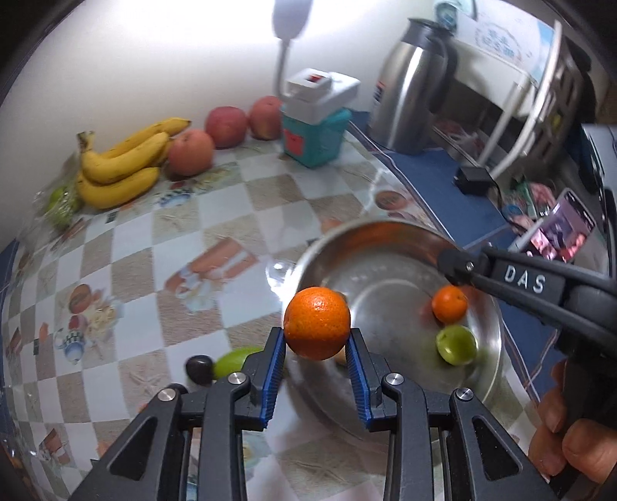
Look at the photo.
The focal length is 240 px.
Given that the teal box at (313, 145) won't move, must the green fruit at (455, 341) go left or right to reach it?
=> left
Give the horizontal direction the steel kettle at (405, 106) has to move in to be centred in the image.
=> left
For the steel kettle at (405, 106) to reach the green fruit at (455, 341), which vertical direction in the image does it need to move?
=> down
Looking at the picture, would you say the small orange at (318, 317) is left or right of the green fruit at (455, 341)?
=> left
Hey, can you tell me whether the green fruit at (455, 341) is closer to the camera or farther from it than the steel kettle at (405, 106)?
=> closer
With the gripper camera view in mind, would the small orange at (318, 317) be wider than 2 centimeters? Reply YES or NO.
=> YES
